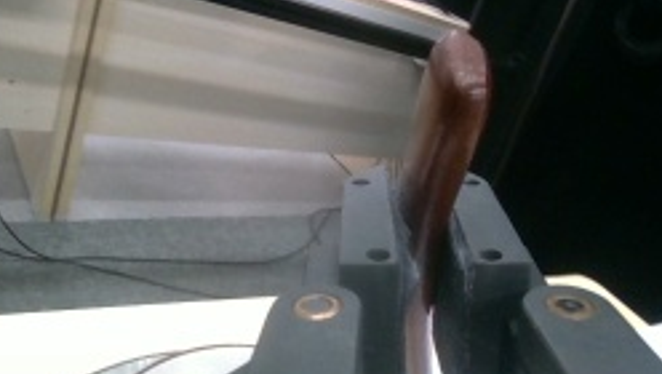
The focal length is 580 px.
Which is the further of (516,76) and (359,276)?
(516,76)

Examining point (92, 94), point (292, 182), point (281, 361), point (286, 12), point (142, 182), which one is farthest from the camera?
point (292, 182)

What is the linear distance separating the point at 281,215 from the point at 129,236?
1.752 ft

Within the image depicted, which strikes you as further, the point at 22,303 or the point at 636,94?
the point at 636,94

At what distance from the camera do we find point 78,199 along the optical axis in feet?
5.00

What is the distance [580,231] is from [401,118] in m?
0.71

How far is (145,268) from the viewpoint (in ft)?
4.70

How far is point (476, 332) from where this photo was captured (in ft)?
0.26

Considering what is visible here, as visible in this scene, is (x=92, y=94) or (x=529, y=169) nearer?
(x=92, y=94)

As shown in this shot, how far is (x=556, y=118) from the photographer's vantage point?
1.50 metres

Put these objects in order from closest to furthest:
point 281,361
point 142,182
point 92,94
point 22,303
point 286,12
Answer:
point 281,361 < point 286,12 < point 22,303 < point 92,94 < point 142,182

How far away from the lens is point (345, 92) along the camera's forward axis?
1.73 m

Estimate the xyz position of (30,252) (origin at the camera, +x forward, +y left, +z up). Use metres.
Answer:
(1.313, 0.665, -0.145)

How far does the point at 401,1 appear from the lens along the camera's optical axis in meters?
1.72

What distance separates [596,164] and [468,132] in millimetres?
1519

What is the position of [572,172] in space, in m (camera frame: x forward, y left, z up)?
(1.506, -0.641, 0.039)

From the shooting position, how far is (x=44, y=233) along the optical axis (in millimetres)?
1386

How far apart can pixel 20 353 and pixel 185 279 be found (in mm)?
1187

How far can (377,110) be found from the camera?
6.084 ft

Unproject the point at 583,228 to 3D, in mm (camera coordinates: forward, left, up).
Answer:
(1465, -651, -107)

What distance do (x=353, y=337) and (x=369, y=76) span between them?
5.660ft

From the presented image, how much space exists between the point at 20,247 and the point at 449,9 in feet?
4.72

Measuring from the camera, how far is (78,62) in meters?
1.26
